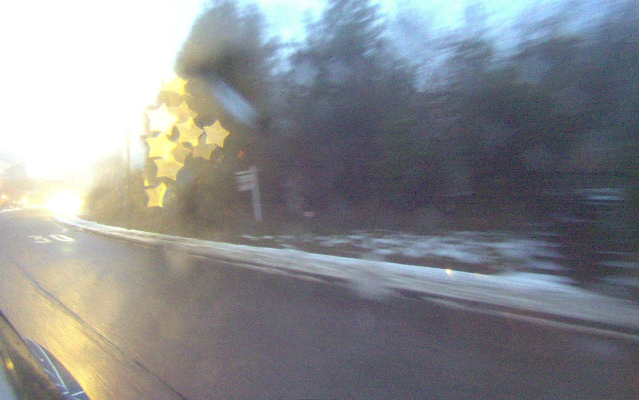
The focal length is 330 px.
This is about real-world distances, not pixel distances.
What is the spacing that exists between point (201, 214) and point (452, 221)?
460 inches

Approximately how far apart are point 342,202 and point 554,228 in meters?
5.48

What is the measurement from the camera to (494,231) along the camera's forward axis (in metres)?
6.89

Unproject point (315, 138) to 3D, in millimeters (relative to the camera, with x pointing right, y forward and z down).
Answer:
(37, 10672, -1869)

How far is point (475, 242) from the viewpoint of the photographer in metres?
6.81

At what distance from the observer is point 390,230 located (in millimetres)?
8450

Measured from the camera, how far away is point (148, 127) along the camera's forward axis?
15579 mm

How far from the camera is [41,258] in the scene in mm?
9651

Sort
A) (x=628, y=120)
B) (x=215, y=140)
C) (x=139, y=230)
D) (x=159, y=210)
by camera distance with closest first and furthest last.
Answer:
(x=628, y=120) < (x=215, y=140) < (x=139, y=230) < (x=159, y=210)

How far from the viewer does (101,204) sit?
1020 inches

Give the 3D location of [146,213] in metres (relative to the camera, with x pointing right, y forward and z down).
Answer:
(-10.38, 20.53, 0.85)

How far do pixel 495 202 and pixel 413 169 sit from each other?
79.5 inches

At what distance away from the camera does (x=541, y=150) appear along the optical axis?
6527 mm

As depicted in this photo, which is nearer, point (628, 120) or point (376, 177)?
point (628, 120)

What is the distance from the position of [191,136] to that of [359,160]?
22.3 ft

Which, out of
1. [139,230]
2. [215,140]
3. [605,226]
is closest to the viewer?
[605,226]

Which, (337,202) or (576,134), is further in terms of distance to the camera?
(337,202)

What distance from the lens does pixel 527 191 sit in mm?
6977

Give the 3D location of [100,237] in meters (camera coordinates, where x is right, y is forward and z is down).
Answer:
(-10.30, 15.97, 1.82)

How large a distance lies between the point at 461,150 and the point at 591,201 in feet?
10.6

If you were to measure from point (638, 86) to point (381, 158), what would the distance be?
5170 millimetres

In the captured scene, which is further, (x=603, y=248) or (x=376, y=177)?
(x=376, y=177)

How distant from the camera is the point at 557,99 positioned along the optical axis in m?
5.10
